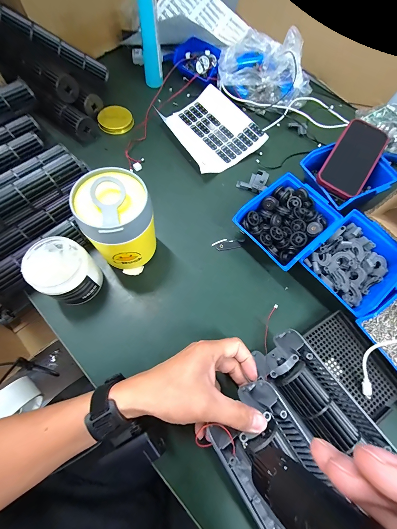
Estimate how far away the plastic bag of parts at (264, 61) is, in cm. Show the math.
Endpoints: (217, 78), (308, 78)
Physical size ≈ 19.1 cm
Apparent size = 308 - 217 = 91 px
Focal length ≈ 230 px
Distance = focal length * physical size / apparent size = 230 * 19.1 / 91 = 48.3 cm
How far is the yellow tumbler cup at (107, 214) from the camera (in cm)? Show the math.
Endpoints: (124, 168), (124, 274)
Physical size ≈ 14.6 cm
Apparent size = 274 - 168 = 106 px
Distance = focal length * physical size / apparent size = 230 * 14.6 / 106 = 31.7 cm
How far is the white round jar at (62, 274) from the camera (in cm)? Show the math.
Endpoints: (21, 272), (102, 272)
Physical size ≈ 11.4 cm
Apparent size = 102 - 21 = 81 px
Distance = focal length * physical size / apparent size = 230 * 11.4 / 81 = 32.4 cm
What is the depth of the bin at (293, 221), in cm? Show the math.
Endpoints: (315, 190), (259, 247)
Physical size ≈ 13.1 cm
Apparent size = sqrt((315 - 259)^2 + (247 - 190)^2) = 80 px
Distance = focal length * physical size / apparent size = 230 * 13.1 / 80 = 37.7 cm
